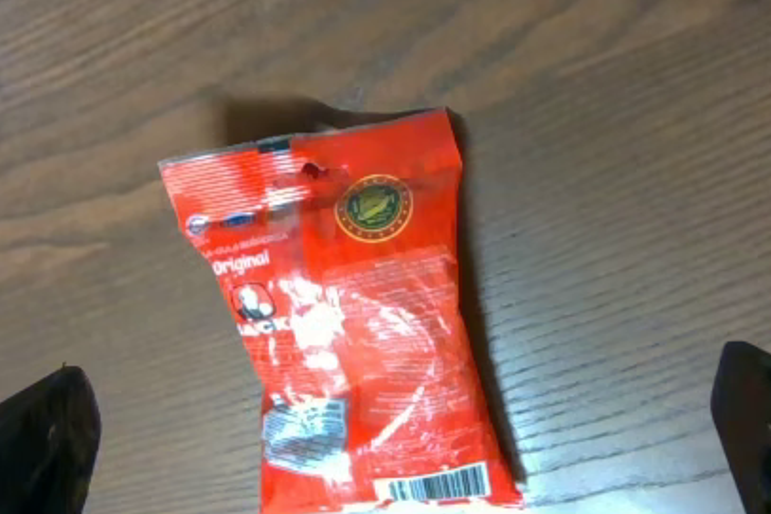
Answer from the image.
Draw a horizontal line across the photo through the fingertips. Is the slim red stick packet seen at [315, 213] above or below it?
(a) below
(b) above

b

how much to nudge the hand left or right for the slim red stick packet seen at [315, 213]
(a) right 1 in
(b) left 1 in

b

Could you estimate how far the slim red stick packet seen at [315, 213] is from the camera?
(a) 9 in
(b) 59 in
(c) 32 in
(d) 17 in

a

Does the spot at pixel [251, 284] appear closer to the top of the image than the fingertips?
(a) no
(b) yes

b

